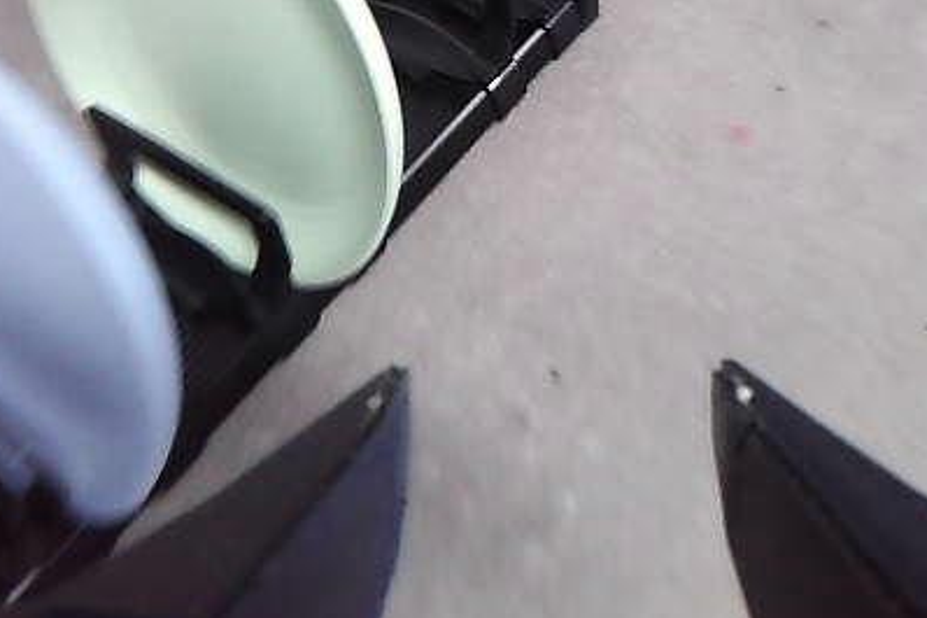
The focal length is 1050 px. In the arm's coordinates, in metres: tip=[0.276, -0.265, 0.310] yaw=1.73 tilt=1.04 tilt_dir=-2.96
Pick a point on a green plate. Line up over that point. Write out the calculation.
Green plate: pixel (206, 33)
Spot straight below the gripper: below the image
Error right in the image: about -0.157 m
Error up in the image: about 0.267 m
Image right, in the arm's axes = (cos(yaw), sin(yaw)) = (cos(1.73), sin(1.73)) = (-0.159, 0.987)
Image up, in the arm's axes = (-sin(yaw), cos(yaw)) = (-0.987, -0.159)
Move = error right * image right + error up * image up = -0.157 * (-0.159, 0.987) + 0.267 * (-0.987, -0.159) = (-0.239, -0.197) m
Target = tip + move = (0.276, -0.265) + (-0.239, -0.197) = (0.037, -0.462) m
Distance to move = sqrt((-0.239)^2 + (-0.197)^2) = 0.310 m
Lined up to begin with (within 0.02 m)? 0.310 >= 0.02, so no
